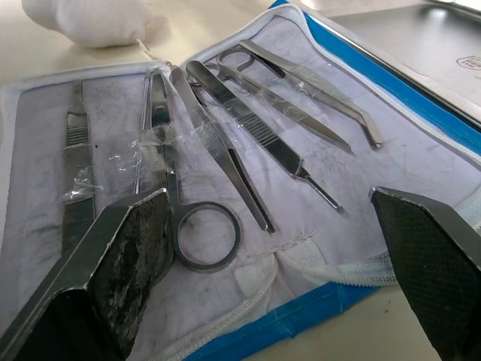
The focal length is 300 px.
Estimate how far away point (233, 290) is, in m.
0.086
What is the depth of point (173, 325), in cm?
8.1
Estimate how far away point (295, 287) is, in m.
0.085
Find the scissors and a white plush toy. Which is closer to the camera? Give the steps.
Scissors: pixel (158, 99), depth ≈ 14.8 cm
White plush toy: pixel (92, 22), depth ≈ 20.9 cm
Depths: 14.8 < 20.9
Closer to the camera: scissors
